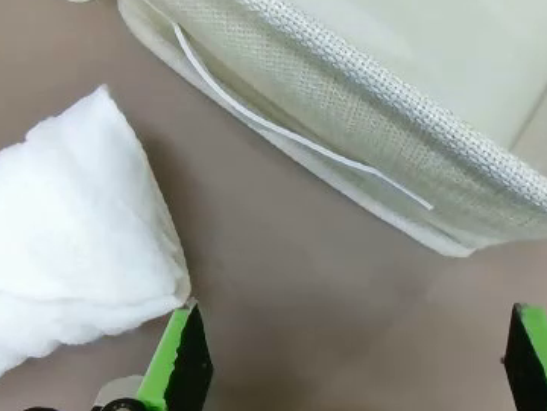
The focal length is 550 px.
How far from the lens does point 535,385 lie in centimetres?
10.7

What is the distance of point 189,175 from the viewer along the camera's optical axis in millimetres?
256

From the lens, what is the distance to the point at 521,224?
0.14 m

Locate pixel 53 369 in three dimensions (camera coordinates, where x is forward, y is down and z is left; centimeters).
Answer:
(24.8, 8.0, 10.8)

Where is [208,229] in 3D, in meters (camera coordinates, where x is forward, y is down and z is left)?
(0.254, 0.011, 0.030)

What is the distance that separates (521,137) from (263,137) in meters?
0.13

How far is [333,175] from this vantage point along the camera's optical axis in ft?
0.80

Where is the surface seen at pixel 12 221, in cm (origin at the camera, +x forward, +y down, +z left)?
(17.6, 0.7, 9.0)

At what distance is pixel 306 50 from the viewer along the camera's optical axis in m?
0.12

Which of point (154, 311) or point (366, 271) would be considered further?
point (366, 271)

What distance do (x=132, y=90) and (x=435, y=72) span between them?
0.486 ft

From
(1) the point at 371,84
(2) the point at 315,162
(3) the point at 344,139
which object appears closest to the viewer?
(1) the point at 371,84

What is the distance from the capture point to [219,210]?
0.26 meters

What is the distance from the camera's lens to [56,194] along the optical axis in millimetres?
176

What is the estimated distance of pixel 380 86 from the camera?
0.12 m

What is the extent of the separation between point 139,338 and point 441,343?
0.14m

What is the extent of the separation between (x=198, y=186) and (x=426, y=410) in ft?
0.50

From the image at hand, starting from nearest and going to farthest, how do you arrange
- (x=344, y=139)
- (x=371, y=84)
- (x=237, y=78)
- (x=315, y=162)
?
1. (x=371, y=84)
2. (x=344, y=139)
3. (x=237, y=78)
4. (x=315, y=162)

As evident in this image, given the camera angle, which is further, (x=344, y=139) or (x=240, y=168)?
(x=240, y=168)

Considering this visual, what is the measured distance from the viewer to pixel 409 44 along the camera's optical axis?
0.838 ft

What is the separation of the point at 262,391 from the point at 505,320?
122 mm

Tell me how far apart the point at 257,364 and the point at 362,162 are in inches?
4.52

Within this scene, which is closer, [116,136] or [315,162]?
[116,136]
